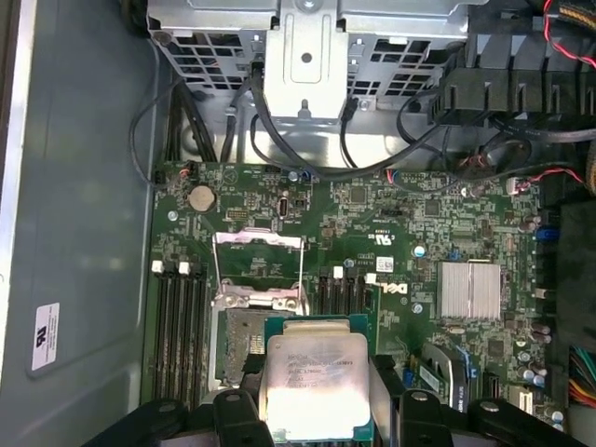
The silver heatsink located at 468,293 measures 2 inches across.
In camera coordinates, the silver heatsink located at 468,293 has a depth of 11 inches.
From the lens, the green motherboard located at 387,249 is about 11 inches away.
